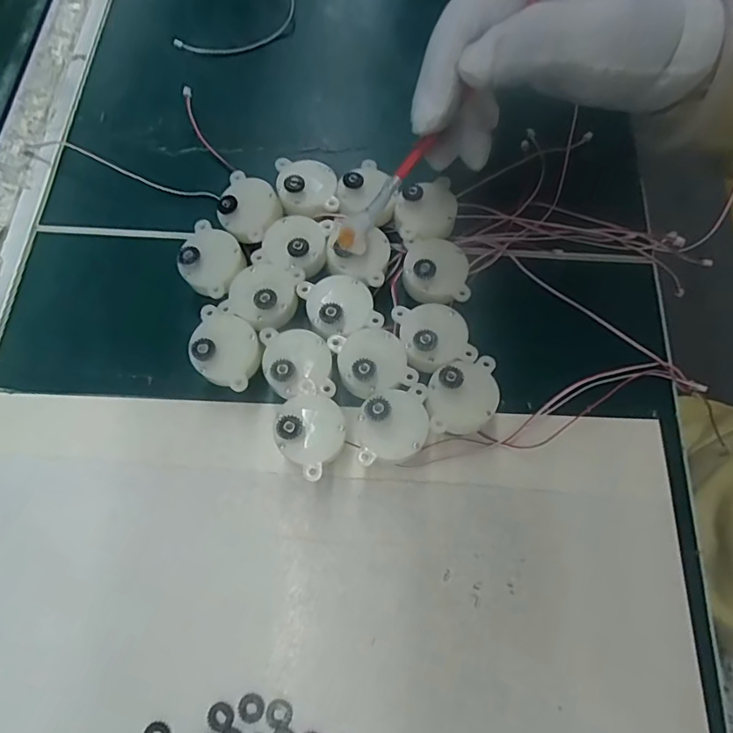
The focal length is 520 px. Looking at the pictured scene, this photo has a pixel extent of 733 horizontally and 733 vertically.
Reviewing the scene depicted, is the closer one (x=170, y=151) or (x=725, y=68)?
(x=725, y=68)

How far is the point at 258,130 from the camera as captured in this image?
12.82 inches

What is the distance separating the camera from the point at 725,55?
246mm

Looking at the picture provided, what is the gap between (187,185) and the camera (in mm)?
308

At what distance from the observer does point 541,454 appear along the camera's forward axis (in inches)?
9.85

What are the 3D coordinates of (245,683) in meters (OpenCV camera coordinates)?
(-0.051, 0.133, 0.210)

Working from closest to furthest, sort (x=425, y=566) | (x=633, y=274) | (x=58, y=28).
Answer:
(x=425, y=566)
(x=633, y=274)
(x=58, y=28)

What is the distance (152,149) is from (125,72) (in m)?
0.07

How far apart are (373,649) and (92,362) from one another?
0.20 m

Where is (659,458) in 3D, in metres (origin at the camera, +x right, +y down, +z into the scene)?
(0.143, 0.045, 0.252)

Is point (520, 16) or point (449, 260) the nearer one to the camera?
point (520, 16)

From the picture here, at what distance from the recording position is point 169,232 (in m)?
0.30

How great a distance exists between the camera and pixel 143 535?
0.764ft

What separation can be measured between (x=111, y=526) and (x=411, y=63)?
13.13 inches

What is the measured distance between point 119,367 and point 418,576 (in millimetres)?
182

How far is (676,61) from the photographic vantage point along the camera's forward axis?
23.9 centimetres

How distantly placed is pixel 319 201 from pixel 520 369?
164 millimetres

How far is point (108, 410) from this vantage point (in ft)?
0.84

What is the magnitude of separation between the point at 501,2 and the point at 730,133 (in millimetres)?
160

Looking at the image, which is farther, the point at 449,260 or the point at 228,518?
the point at 449,260

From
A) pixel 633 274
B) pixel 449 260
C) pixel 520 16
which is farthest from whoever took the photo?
pixel 633 274

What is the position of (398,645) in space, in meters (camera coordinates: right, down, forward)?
(0.014, 0.120, 0.217)

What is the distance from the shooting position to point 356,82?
0.35 metres
